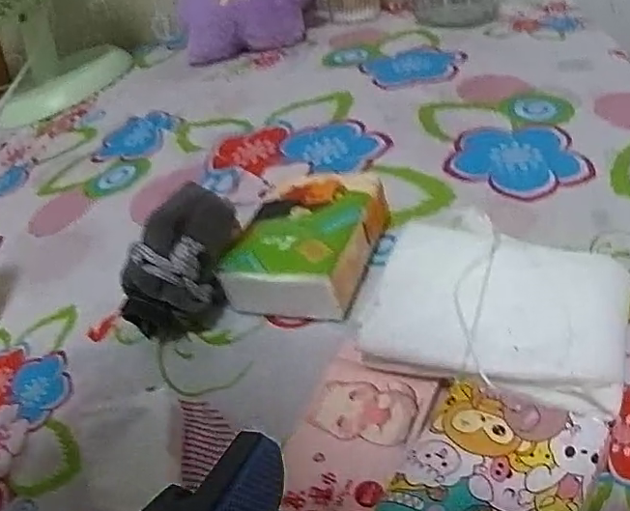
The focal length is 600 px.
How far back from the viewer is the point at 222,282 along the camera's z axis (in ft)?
0.801

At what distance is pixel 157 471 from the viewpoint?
177 mm

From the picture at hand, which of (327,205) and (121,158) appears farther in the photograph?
(121,158)

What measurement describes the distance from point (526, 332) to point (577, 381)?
23 millimetres

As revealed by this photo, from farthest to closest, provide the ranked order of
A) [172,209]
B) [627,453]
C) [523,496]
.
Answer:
[172,209]
[627,453]
[523,496]

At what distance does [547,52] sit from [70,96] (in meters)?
0.458

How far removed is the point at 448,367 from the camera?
17.7cm

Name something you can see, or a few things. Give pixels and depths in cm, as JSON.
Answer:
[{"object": "cartoon tissue pack", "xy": [487, 510], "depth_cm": 13.3}]

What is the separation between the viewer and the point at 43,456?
0.695 feet

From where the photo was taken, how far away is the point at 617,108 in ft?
1.105

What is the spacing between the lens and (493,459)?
145 millimetres

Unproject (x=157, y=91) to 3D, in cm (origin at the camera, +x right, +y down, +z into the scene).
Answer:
(-15.3, -14.8, 52.6)

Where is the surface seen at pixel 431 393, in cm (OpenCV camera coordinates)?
(3.7, 4.5, 18.7)

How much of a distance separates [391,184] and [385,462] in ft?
0.563

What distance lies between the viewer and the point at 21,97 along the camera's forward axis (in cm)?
57.5

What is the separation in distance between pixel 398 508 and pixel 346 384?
0.062 metres

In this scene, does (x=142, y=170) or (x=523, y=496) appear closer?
(x=523, y=496)

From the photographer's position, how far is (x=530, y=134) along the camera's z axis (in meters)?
0.325
